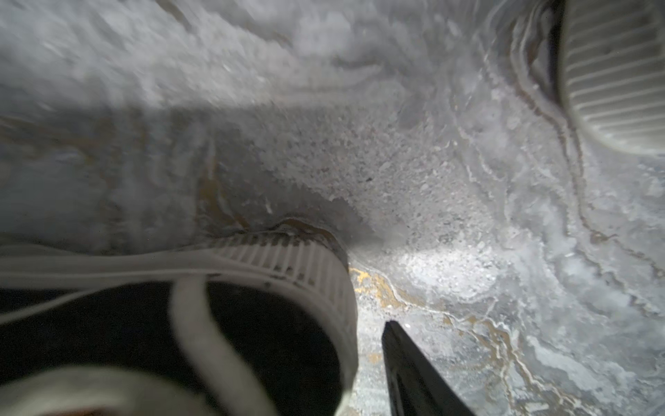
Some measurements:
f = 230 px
What's the camera's distance to the surface at (297, 234) in inches? Digits only. -> 4.6
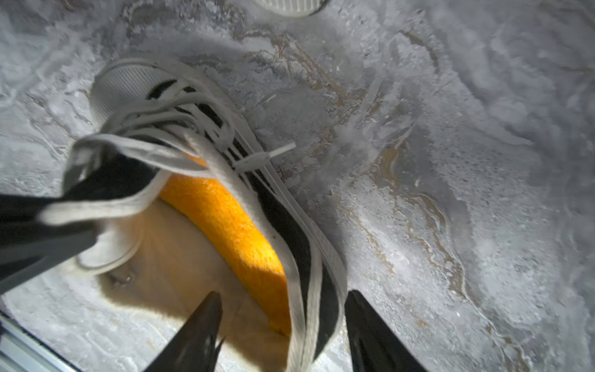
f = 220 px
What's the camera's distance to the surface at (290, 113) in inches? Digits only. -> 6.8
